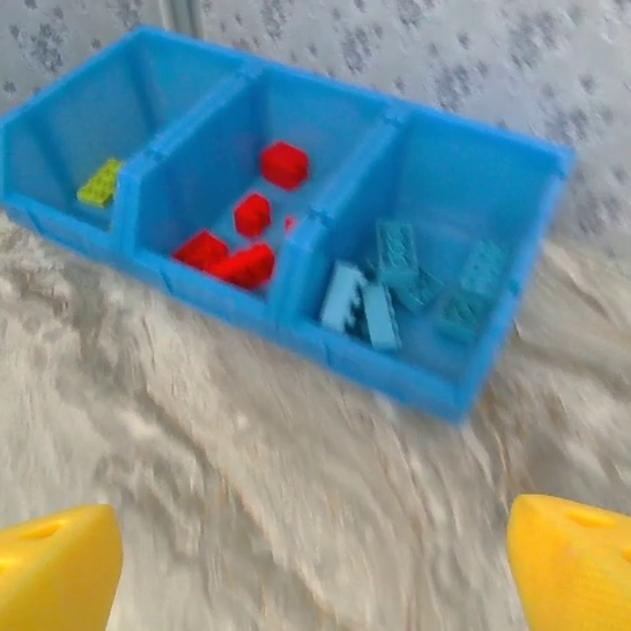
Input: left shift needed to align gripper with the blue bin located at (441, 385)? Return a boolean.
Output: False
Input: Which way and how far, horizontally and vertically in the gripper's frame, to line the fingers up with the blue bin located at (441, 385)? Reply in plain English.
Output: Go 9 centimeters to the right and 12 centimeters down.
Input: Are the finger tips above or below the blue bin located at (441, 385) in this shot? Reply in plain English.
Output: In the shot, the finger tips are below the blue bin located at (441, 385).
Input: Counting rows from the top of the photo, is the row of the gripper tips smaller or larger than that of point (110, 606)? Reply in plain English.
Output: The row number is smaller for the gripper tips.
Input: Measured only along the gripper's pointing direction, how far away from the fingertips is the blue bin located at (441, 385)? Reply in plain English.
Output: Approx. 25 centimeters.
